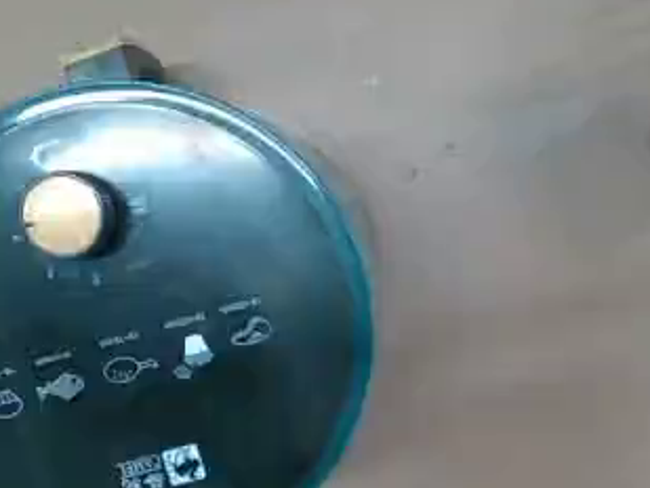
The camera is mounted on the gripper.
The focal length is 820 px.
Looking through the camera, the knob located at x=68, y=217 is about 31.6 cm away.
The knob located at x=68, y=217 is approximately 3.6 cm in width.
